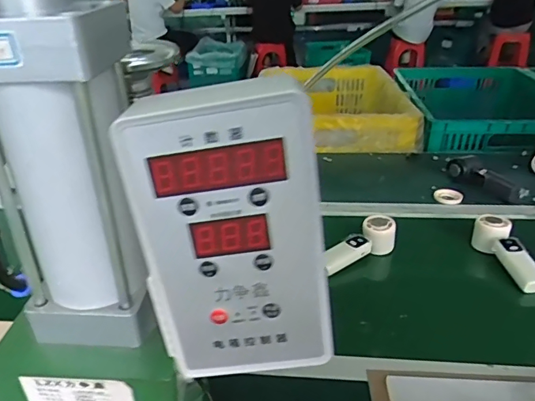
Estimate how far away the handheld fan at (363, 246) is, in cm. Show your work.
Opposite edges: (324, 256), (396, 228)
Real size: about 14.0 cm
Size in the image = sqrt((396 - 324)^2 + (256 - 228)^2) = 77 px
Focal length: about 460 px
Distance = focal length * real size / size in the image = 460 * 14.0 / 77 = 83.6 cm
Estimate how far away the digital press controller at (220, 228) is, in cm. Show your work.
Opposite edges: (209, 85), (245, 372)
Real size: about 15.6 cm
Size in the image = sqrt((245 - 209)^2 + (372 - 85)^2) = 289 px
Distance = focal length * real size / size in the image = 460 * 15.6 / 289 = 24.8 cm
